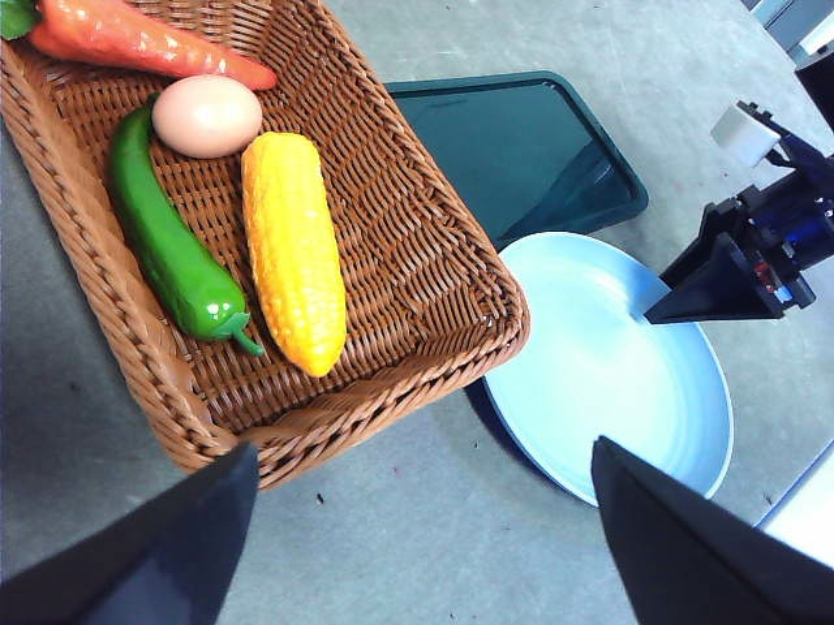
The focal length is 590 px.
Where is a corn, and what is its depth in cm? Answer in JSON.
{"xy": [295, 249], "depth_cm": 29.3}
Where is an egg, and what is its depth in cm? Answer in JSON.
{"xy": [206, 115], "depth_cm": 31.9}
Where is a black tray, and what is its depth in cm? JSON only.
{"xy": [521, 149], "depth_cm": 49.4}
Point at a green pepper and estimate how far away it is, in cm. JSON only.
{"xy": [170, 246], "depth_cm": 27.8}
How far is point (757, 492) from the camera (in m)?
0.42
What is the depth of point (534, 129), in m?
0.52
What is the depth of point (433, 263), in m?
0.34
